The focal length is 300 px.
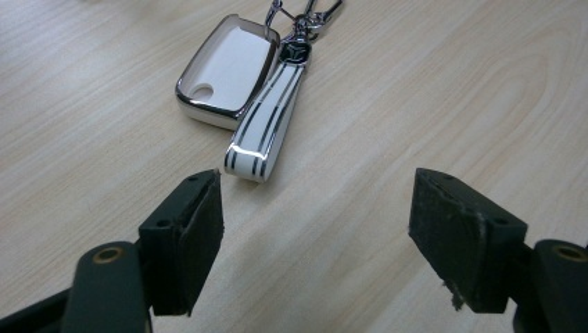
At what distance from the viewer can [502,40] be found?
17.6cm

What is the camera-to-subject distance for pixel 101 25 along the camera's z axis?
0.614ft

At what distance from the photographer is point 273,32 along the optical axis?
6.49 inches

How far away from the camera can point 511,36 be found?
0.583 ft

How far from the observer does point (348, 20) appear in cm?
18.5

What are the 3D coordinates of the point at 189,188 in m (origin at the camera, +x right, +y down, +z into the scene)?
(-0.029, 0.006, 0.084)

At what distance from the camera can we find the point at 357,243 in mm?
126

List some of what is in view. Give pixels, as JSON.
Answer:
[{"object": "keyring", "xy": [240, 77]}]

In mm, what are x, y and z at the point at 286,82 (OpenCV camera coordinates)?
(-4, -42, 150)

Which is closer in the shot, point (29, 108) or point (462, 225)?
point (462, 225)

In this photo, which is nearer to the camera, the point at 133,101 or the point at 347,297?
the point at 347,297

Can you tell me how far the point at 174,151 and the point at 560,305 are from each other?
144 millimetres

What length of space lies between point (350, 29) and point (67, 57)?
0.553 ft

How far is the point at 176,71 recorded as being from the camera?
16.9cm

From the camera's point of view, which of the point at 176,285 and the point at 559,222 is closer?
the point at 176,285

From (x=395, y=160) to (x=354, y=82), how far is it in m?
0.05

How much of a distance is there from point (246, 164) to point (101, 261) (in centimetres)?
6.6

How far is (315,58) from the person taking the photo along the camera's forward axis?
17.2cm
